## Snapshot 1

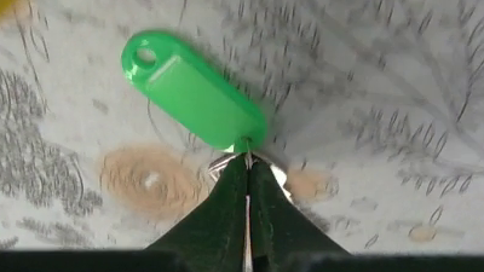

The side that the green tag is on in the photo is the left.
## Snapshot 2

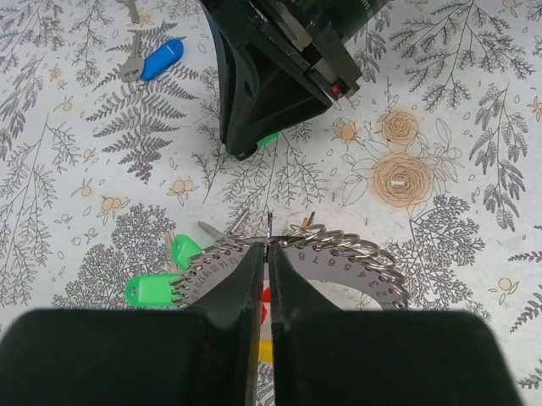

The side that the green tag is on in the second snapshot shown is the left.
